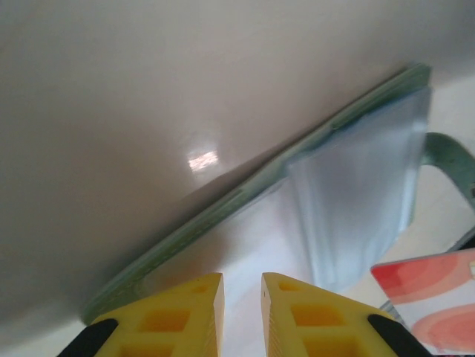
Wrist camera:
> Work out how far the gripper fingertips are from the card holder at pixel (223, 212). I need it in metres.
Roughly 0.025 m.
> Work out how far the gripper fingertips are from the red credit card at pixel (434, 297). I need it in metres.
Roughly 0.083 m.
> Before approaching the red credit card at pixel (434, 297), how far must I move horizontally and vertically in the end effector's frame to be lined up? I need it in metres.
Right 0.078 m, then down 0.023 m.
